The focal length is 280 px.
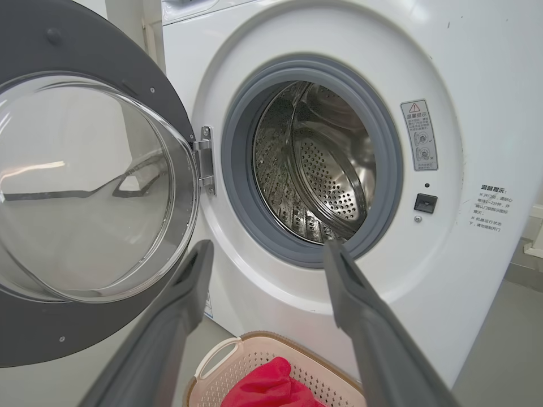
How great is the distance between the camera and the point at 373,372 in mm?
62

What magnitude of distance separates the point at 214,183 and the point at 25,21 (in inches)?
14.57

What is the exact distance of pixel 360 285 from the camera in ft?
0.273

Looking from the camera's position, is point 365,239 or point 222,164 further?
point 222,164

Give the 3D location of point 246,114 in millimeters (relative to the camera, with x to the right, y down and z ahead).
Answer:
(-46, -159, 514)

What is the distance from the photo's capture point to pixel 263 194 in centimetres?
64.0

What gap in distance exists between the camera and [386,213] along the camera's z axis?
1.266ft

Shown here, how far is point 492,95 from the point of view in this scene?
27.8 centimetres

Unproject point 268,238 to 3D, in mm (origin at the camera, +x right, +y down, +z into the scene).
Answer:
(-7, 70, 551)

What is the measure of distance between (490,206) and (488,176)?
3.2 cm

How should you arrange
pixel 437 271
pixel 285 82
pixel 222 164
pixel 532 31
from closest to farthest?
pixel 532 31
pixel 437 271
pixel 285 82
pixel 222 164

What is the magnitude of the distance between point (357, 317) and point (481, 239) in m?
0.314

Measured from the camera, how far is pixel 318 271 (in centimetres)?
48.9

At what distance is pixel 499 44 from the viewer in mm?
266

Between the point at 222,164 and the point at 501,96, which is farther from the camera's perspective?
the point at 222,164

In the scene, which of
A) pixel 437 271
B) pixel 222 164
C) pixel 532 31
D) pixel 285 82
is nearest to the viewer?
pixel 532 31

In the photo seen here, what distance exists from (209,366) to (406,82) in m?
0.574

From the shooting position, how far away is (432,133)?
0.332 metres

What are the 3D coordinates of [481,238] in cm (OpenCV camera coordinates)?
(23.0, 3.9, 31.1)

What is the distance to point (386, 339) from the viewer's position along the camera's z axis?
65mm

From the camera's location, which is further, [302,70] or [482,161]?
[302,70]

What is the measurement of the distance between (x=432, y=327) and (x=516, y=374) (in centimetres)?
52.3

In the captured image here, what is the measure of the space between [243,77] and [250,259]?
34.7 centimetres
